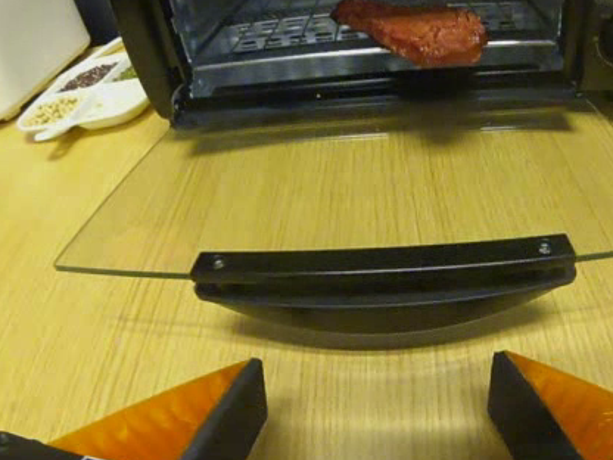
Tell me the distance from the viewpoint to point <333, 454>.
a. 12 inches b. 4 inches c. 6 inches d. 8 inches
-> c. 6 inches
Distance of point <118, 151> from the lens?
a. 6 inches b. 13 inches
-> b. 13 inches
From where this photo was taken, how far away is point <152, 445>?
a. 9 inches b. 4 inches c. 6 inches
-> b. 4 inches
